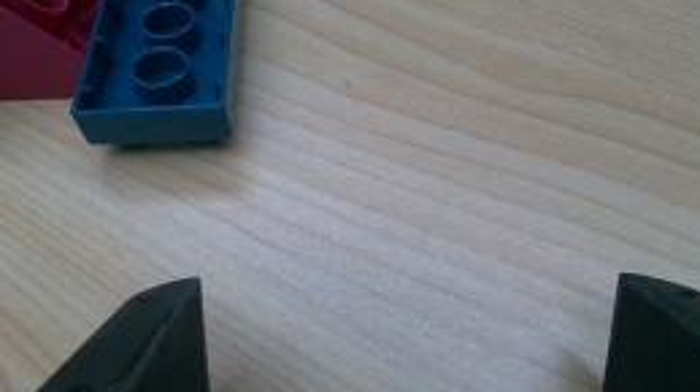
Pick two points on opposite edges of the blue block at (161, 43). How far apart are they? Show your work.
Physical size ≈ 3.2 cm
Edge pixels: (93, 38), (236, 50)
Size in the image = √((236 − 93)² + (50 − 38)²) = 144 px
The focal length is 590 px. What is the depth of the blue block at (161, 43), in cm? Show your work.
Distance from the camera = focal length × physical size ÷ size in the image = 590 × 3.2 ÷ 144 = 13.1 cm
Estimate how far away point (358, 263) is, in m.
0.117
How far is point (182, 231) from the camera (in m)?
0.122
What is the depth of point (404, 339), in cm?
10.9
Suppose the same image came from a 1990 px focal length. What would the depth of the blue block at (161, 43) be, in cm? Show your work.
Distance from the camera = focal length × physical size ÷ size in the image = 1990 × 3.2 ÷ 144 = 44.2 cm
